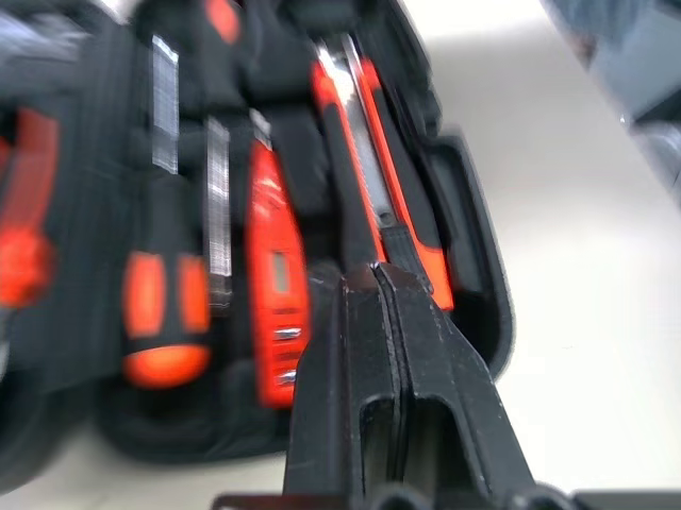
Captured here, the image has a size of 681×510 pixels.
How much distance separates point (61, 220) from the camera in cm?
15.2

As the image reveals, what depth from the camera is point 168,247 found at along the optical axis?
0.493 ft

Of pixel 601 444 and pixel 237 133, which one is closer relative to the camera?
pixel 601 444

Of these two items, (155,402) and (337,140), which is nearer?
(155,402)

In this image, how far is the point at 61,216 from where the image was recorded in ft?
0.50

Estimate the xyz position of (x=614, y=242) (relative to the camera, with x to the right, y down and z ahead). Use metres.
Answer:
(0.112, -0.005, 0.172)

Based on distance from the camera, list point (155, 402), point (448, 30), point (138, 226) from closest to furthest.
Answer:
1. point (155, 402)
2. point (138, 226)
3. point (448, 30)

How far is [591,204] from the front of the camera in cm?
18.1

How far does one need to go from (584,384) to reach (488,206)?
0.08 metres

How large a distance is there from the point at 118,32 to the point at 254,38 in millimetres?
65

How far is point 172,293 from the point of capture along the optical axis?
0.14m

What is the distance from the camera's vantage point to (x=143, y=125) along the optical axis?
0.18 meters

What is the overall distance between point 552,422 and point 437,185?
0.302 feet

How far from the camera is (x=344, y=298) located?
7.6 cm

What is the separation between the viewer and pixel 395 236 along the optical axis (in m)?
0.15

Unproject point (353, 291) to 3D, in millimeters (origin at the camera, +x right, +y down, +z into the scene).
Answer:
(2, 6, 77)

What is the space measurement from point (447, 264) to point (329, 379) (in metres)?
0.10

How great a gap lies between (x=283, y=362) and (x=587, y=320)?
4.46 inches

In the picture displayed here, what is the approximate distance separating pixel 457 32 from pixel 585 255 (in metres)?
0.15

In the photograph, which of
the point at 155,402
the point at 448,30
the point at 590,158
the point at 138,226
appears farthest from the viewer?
the point at 448,30

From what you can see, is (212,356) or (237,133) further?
(237,133)

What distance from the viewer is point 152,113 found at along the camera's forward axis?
187 millimetres

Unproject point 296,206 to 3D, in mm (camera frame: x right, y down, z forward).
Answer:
(-17, -19, 163)
